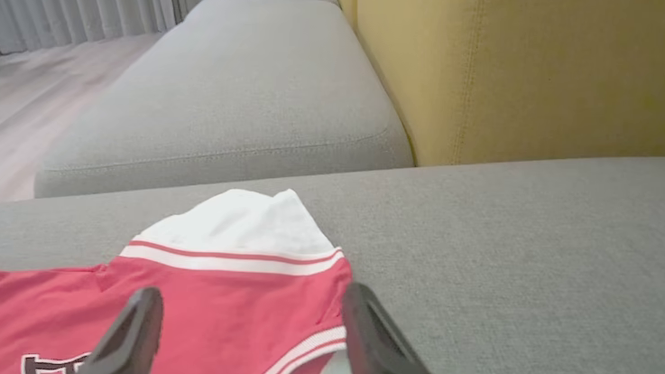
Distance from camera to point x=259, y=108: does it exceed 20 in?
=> yep
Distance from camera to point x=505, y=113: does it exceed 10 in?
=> yep
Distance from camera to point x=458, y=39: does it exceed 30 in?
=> nope
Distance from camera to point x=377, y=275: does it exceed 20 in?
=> nope
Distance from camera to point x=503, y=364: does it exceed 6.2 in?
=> yep
